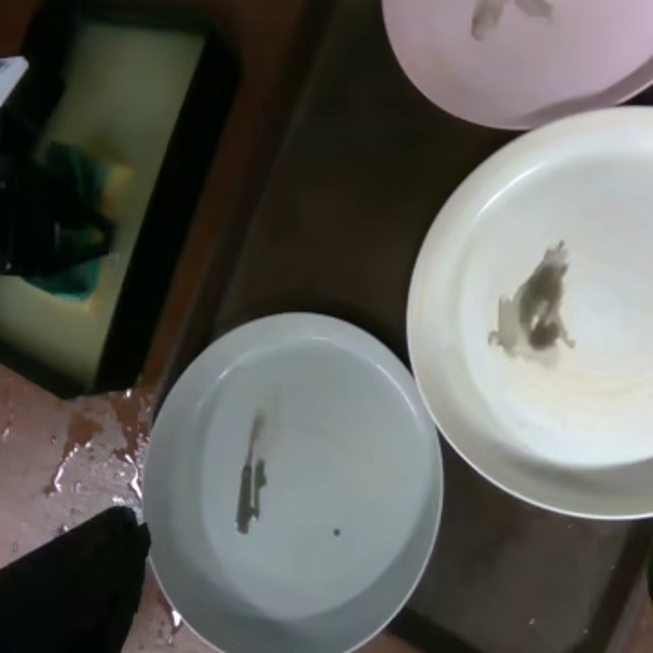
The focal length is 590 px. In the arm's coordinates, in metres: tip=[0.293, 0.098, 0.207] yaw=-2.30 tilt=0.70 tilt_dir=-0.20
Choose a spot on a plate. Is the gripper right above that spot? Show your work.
Plate: at (300, 583)
Spot straight below the gripper: (564, 459)
Error right in the picture ≈ -0.151 m
Error up in the picture ≈ -0.076 m
Picture right, in the arm's axes = (cos(yaw), sin(yaw)) = (cos(-2.30), sin(-2.30)) = (-0.666, -0.746)
Picture up, in the arm's axes = (-sin(yaw), cos(yaw)) = (0.746, -0.666)
Move = error right × picture right + error up × picture up = -0.151 × (-0.666, -0.746) + (-0.076) × (0.746, -0.666) = (0.044, 0.163) m
Goal = tip + move = (0.293, 0.098) + (0.044, 0.163) = (0.337, 0.261) m
Length of the move = √(0.044² + 0.163²) = 0.169 m
Lined up (within 0.02 m)? 0.169 ≥ 0.02, so no
